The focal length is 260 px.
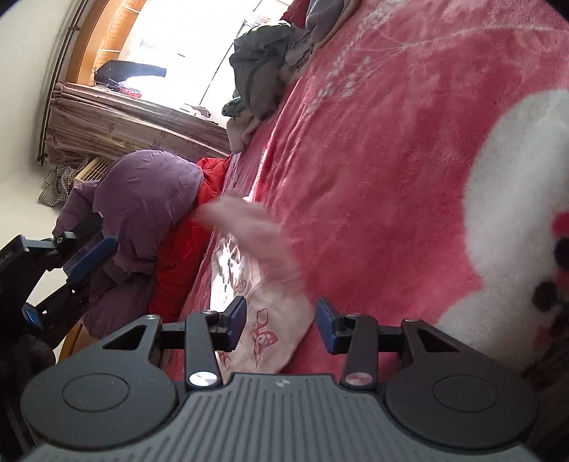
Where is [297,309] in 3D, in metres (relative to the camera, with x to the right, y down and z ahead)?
(0.014, 0.057, 0.213)

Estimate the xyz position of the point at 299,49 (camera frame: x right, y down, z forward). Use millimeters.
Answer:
(50, -497, 561)

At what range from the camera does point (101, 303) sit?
2.836 ft

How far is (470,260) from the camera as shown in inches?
3.52

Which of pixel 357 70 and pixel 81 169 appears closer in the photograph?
pixel 357 70

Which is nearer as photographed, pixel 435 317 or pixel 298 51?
pixel 435 317

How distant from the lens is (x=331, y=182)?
235 mm

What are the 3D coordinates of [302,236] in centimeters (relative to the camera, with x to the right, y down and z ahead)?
(2.1, -0.3, 24.9)

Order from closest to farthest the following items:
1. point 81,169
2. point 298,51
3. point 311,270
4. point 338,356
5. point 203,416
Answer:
point 203,416 < point 338,356 < point 311,270 < point 298,51 < point 81,169

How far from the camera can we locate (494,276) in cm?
7.6

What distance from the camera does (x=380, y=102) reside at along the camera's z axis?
0.20 meters

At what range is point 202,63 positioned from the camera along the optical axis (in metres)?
2.83

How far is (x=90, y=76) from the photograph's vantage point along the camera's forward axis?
1894 mm

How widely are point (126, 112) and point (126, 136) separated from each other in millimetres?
220

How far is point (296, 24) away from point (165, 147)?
187.0 cm

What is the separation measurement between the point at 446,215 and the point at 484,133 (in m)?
0.05

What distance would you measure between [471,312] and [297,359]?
0.14m

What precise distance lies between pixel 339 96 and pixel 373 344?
287 millimetres

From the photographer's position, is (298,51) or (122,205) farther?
(122,205)

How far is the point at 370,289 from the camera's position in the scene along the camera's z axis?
149 millimetres

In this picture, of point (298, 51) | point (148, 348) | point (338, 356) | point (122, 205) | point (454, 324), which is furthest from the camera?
point (122, 205)

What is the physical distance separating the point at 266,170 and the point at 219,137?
2.03 m

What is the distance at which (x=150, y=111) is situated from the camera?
1915 mm
